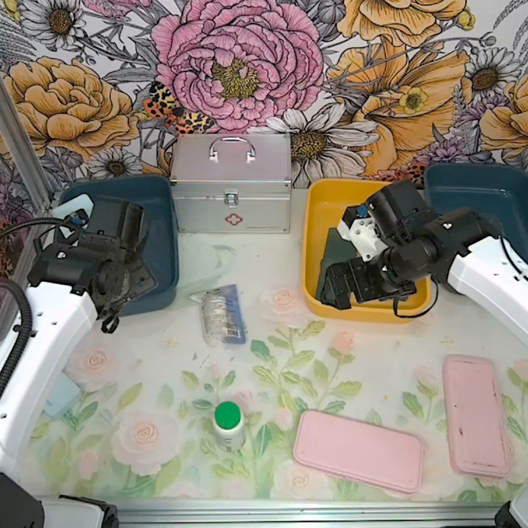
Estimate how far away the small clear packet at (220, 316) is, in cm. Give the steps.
Actual size ≈ 12.2 cm
Endpoints: (212, 287), (229, 344)
Size in the image = √((229 - 212)² + (344 - 287)²) = 59 px
Focal length ≈ 510 px
Depth = focal length · actual size / size in the image = 510 · 12.2 / 59 = 105.5 cm
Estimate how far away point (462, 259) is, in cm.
55.6
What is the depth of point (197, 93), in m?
1.072
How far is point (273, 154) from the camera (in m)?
1.103
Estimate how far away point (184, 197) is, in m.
1.084
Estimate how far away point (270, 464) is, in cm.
84.3
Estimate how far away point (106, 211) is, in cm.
61.1
